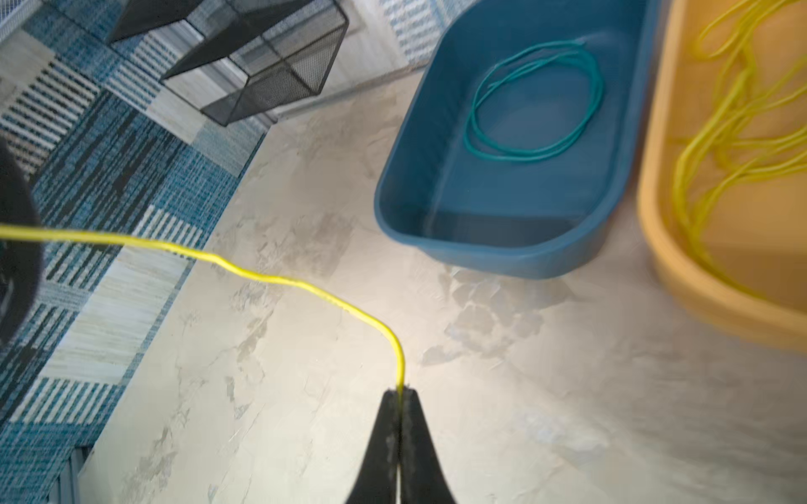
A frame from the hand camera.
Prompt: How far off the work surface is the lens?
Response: Approximately 207 mm.

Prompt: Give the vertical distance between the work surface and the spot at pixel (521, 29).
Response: Approximately 30 mm.

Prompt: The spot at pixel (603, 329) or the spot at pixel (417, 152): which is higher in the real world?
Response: The spot at pixel (417, 152).

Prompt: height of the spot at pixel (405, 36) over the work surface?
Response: Approximately 27 mm.

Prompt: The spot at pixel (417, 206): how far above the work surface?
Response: Approximately 23 mm.

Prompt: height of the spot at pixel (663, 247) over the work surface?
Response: Approximately 67 mm.

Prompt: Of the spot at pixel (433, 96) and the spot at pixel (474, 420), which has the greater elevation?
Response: The spot at pixel (433, 96).

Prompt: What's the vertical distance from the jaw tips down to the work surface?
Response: Approximately 118 mm.

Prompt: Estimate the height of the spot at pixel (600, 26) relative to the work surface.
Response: Approximately 16 mm.

